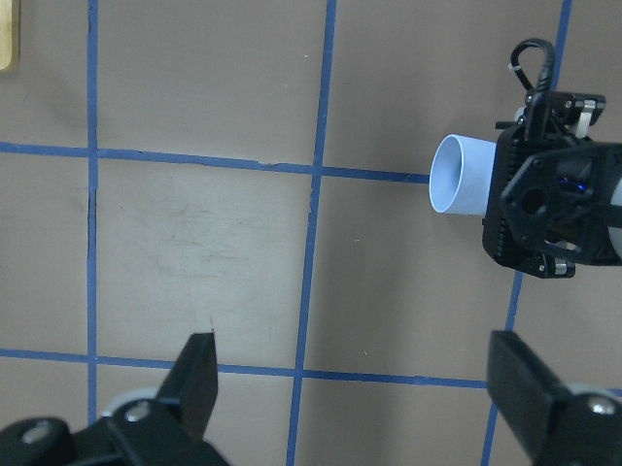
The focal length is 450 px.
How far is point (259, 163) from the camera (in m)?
0.49
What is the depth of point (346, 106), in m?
0.48
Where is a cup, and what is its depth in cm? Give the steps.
Pixel: (461, 194)
Opposite edges: (454, 213), (467, 137)
Apparent size = √((467 − 454)² + (213 − 137)²) = 77 px
Real size ≈ 7.3 cm
Distance from the camera = focal length × real size ÷ apparent size = 450 × 7.3 ÷ 77 = 42.7 cm
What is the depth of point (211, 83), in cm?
47.4
